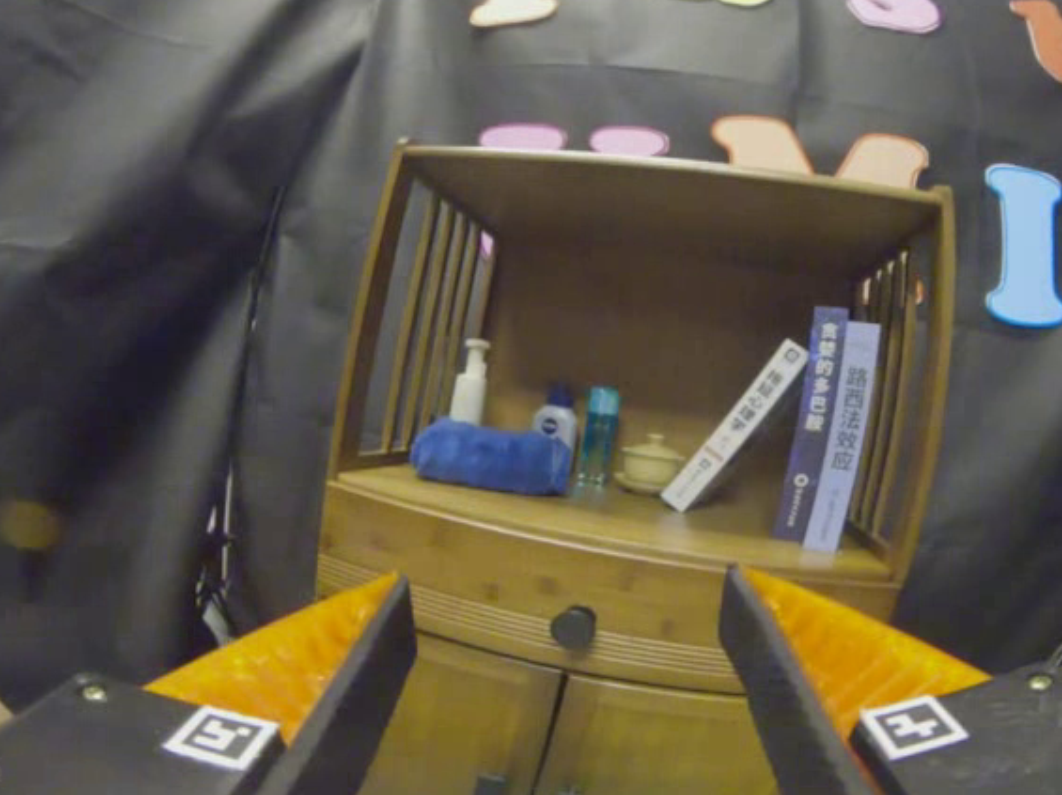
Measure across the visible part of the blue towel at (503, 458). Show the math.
Real size ≈ 17.0 cm
Endpoints: (412, 446), (568, 468)
Size in the image = √((568 - 412)² + (468 - 446)²) = 158 px
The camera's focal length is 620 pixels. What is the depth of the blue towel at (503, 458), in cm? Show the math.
Distance from the camera = focal length · real size / size in the image = 620 · 17.0 / 158 = 66.7 cm
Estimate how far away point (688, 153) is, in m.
0.939
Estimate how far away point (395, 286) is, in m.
0.906
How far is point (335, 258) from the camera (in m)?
0.928
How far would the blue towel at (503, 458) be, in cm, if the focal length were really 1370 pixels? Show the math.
Distance from the camera = focal length · real size / size in the image = 1370 · 17.0 / 158 = 147.4 cm
